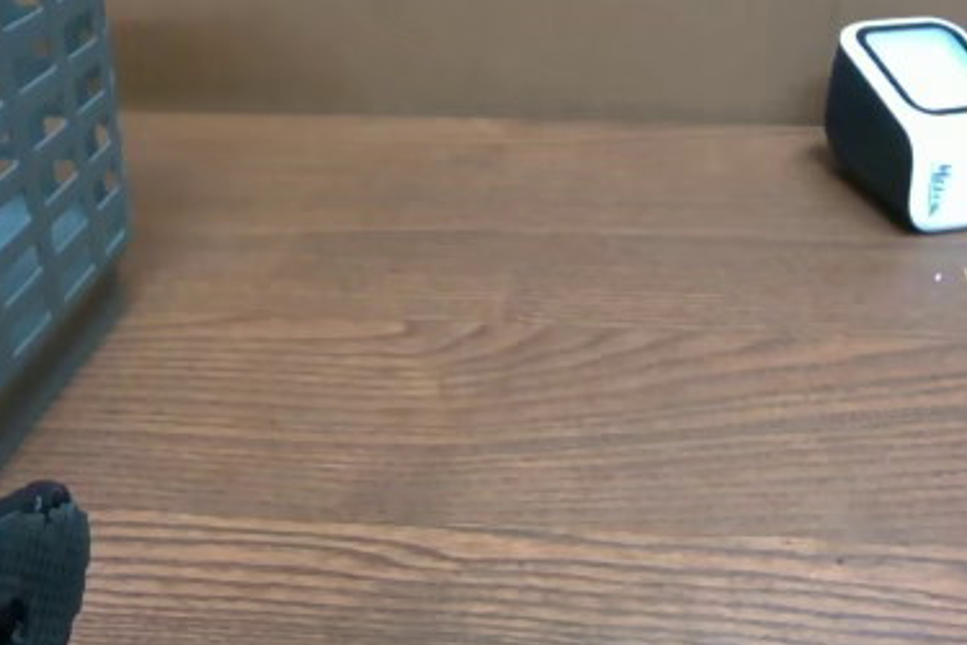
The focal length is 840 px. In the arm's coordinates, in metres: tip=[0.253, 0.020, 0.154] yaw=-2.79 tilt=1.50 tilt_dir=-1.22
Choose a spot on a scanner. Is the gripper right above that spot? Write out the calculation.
Scanner: pixel (939, 122)
Spot straight below the gripper: below the image
Error right in the image ≈ 0.231 m
Error up in the image ≈ 0.362 m
Image right, in the arm's axes = (cos(yaw), sin(yaw)) = (cos(-2.79), sin(-2.79)) = (-0.939, -0.344)
Image up, in the arm's axes = (-sin(yaw), cos(yaw)) = (0.344, -0.939)
Move = error right * image right + error up * image up = 0.231 * (-0.939, -0.344) + 0.362 * (0.344, -0.939) = (-0.092, -0.419) m
Goal = tip + move = (0.253, 0.020) + (-0.092, -0.419) = (0.161, -0.399) m
Distance to move = sqrt((-0.092)^2 + (-0.419)^2) = 0.429 m
Lined up (within 0.02 m)? 0.429 >= 0.02, so no
